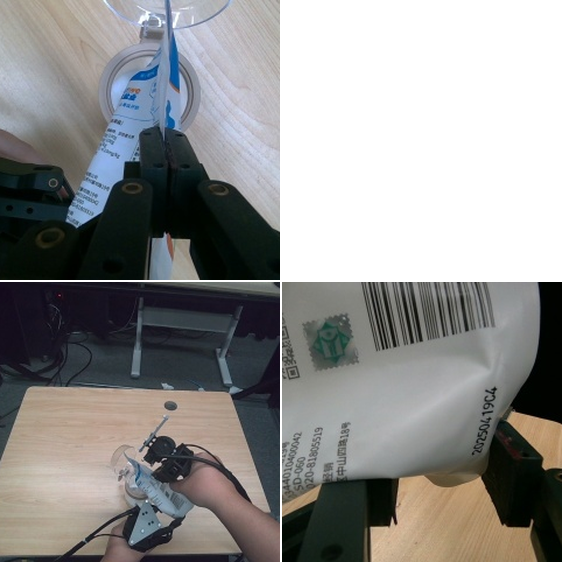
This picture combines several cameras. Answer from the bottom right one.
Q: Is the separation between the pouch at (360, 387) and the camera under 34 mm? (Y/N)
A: N
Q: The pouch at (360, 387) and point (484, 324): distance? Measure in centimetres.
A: 3.4 cm
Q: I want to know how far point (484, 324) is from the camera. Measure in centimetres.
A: 6.1 cm
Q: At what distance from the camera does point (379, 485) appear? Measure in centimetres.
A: 7.0 cm
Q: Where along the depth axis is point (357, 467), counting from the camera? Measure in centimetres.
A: 6.2 cm
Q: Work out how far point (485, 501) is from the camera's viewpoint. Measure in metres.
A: 0.242 m
